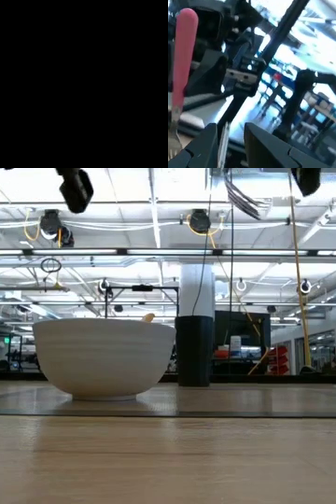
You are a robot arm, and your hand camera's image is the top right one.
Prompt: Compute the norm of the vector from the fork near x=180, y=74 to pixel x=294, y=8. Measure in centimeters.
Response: 52.1

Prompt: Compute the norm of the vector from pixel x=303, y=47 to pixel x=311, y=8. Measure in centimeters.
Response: 83.9

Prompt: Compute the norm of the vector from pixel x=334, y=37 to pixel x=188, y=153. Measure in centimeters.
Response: 502.0

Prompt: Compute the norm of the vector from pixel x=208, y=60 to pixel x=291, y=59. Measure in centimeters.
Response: 476.3

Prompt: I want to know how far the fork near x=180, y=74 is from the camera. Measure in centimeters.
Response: 18.4

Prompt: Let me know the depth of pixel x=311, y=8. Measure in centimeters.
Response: 435.7

